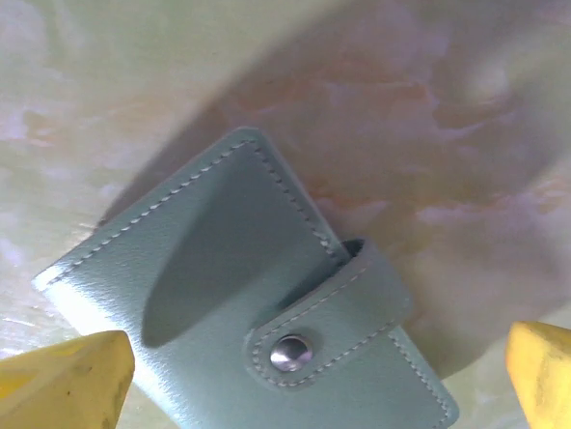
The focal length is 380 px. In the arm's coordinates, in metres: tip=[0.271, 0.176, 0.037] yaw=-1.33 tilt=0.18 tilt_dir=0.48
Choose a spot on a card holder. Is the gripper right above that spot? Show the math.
Card holder: at (242, 285)
Where the gripper would land: (318, 338)
Offset right in the image ≈ -0.019 m
Offset up in the image ≈ 0.013 m
Image right, in the arm's axes = (cos(yaw), sin(yaw)) = (cos(-1.33), sin(-1.33)) = (0.238, -0.971)
Image up, in the arm's axes = (-sin(yaw), cos(yaw)) = (0.971, 0.238)
Move = offset right · image right + offset up · image up = -0.019 · (0.238, -0.971) + 0.013 · (0.971, 0.238) = (0.008, 0.022) m
New position = tip + move = (0.271, 0.176) + (0.008, 0.022) = (0.279, 0.198) m
Distance to move = √(0.008² + 0.022²) = 0.023 m
Lined up (within 0.02 m)? 0.023 ≥ 0.02, so no
